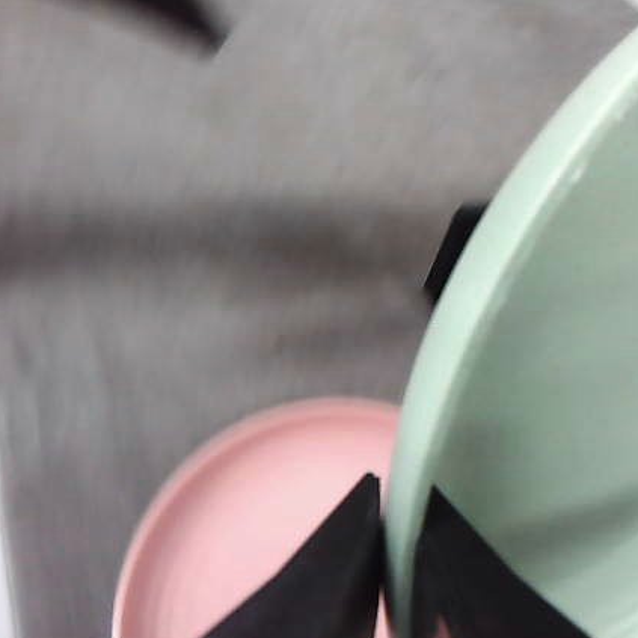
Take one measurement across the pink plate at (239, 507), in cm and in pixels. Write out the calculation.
Real size ≈ 16.0 cm
Edges: (114, 612), (373, 401)
Apparent size = √((373 - 114)² + (612 - 401)²) = 334 px
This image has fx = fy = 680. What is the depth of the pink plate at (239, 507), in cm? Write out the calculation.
Depth = focal length × real size / apparent size = 680 × 16.0 / 334 = 32.6 cm
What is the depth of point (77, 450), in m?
0.348
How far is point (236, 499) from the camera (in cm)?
33.2
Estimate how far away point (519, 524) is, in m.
0.157
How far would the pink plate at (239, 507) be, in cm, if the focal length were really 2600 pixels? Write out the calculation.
Depth = focal length × real size / apparent size = 2600 × 16.0 / 334 = 124.6 cm
